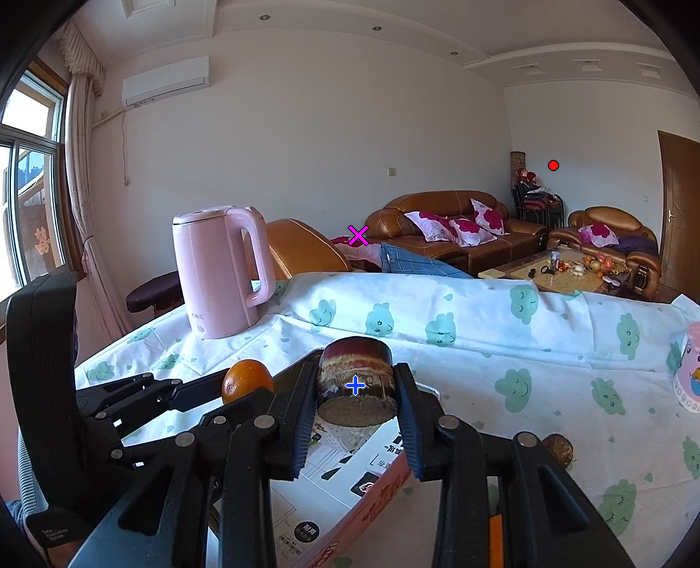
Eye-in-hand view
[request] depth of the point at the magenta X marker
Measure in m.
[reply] 2.57 m
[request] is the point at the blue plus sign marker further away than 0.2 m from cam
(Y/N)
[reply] N
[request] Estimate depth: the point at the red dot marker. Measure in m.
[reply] 2.76 m
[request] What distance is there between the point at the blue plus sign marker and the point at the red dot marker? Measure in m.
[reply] 4.48 m
